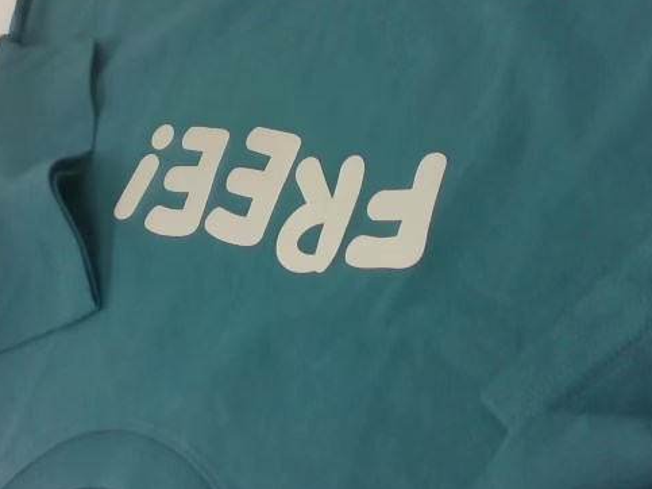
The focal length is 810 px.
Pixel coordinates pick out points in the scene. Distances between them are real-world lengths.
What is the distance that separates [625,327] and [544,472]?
0.160 ft

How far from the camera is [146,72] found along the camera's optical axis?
1.397ft

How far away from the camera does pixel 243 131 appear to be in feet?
1.21

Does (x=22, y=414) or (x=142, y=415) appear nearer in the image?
(x=142, y=415)

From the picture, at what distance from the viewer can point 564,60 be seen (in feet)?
0.95

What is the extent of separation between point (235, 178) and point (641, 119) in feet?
0.56

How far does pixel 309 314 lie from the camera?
1.026ft

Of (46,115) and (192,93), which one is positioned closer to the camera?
(192,93)

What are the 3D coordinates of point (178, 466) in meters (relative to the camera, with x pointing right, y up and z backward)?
(-0.057, -0.086, -0.320)

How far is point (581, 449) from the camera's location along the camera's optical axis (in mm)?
242

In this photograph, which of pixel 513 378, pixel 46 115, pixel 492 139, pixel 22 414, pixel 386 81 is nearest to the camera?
pixel 513 378

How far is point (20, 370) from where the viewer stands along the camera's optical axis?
39.6 cm

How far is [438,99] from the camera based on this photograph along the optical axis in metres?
0.32

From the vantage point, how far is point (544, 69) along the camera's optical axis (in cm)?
29.4

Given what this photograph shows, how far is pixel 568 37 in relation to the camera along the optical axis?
0.29 metres

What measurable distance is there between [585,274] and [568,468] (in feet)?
0.19

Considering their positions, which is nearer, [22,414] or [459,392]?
[459,392]

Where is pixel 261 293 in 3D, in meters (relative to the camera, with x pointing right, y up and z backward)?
(-0.026, -0.020, -0.330)

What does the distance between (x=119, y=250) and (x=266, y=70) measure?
110mm

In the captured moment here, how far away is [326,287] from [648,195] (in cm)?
11.8

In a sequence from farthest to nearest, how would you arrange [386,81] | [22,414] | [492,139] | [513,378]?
[22,414] > [386,81] > [492,139] > [513,378]

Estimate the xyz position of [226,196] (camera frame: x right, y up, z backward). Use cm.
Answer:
(-4.4, 2.1, -36.1)

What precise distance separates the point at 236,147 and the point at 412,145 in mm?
92
